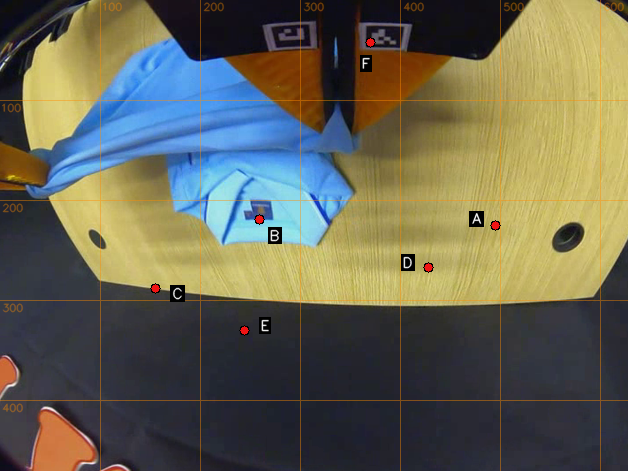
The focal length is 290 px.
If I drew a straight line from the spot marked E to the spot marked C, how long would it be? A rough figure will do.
265 mm
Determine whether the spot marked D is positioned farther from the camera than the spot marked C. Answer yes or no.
no
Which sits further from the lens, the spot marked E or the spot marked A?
the spot marked E
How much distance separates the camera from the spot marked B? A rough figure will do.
351 mm
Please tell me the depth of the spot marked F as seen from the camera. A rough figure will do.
65 mm
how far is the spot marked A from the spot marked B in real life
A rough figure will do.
305 mm
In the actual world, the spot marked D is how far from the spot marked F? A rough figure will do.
360 mm
